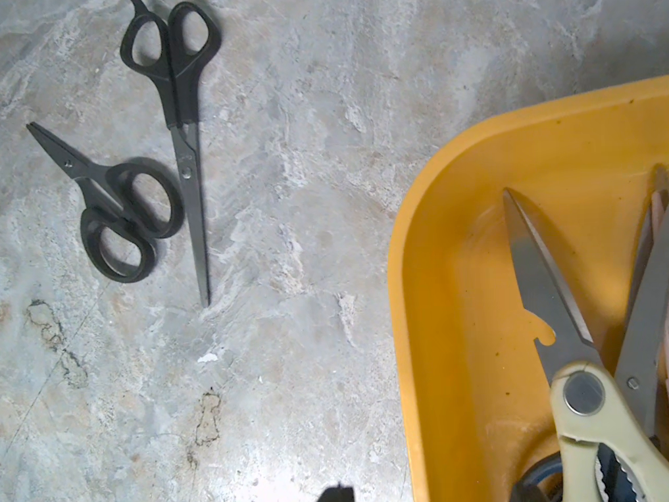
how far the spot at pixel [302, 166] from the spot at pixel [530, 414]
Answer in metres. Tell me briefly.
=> Close to 0.159 metres.
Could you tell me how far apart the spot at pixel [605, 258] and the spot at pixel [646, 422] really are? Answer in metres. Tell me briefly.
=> Straight line: 0.064 metres.
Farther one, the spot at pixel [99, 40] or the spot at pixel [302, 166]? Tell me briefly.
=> The more distant is the spot at pixel [99, 40].
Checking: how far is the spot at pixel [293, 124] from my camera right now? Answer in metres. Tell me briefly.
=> 0.241 metres from the camera.
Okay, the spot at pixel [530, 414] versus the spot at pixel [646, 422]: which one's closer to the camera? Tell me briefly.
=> The spot at pixel [646, 422] is closest.
